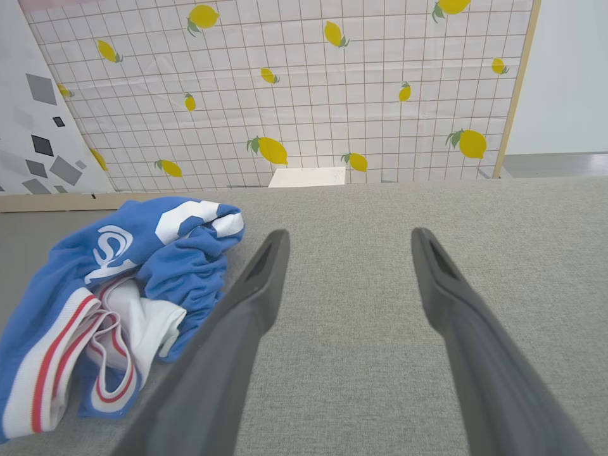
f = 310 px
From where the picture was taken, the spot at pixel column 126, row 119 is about 94 centimeters away.
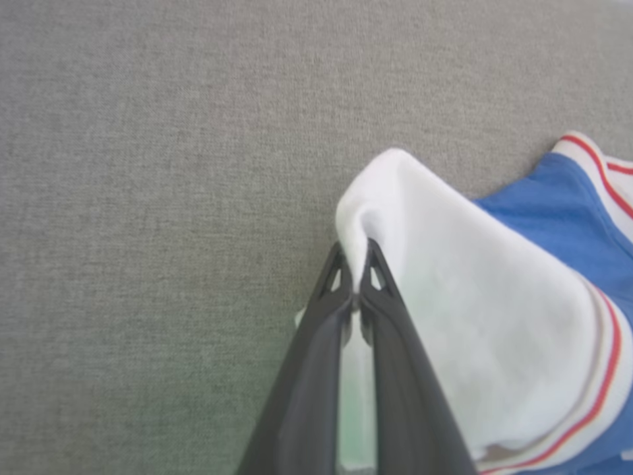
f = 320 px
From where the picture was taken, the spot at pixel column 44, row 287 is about 12 centimeters away.
